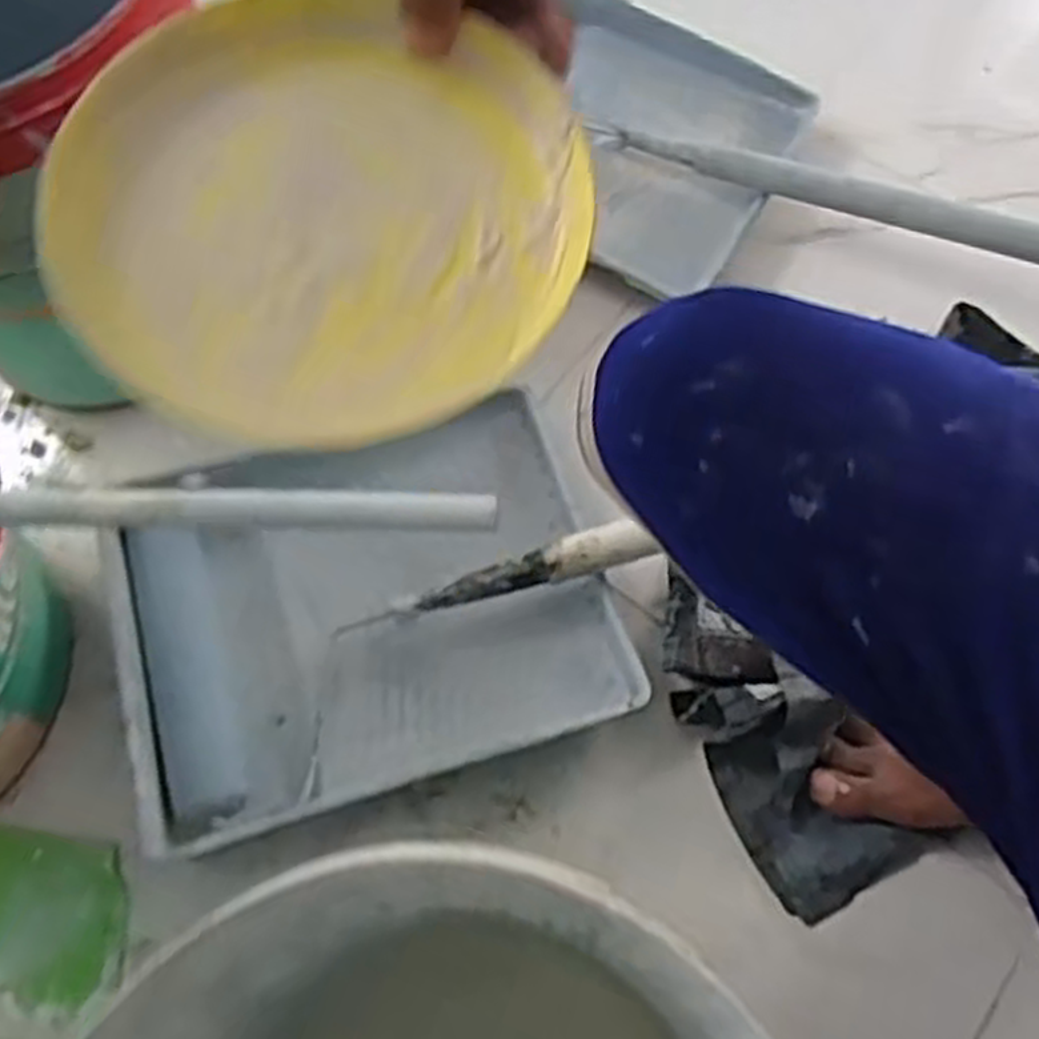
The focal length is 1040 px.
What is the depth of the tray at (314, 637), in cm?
78.6
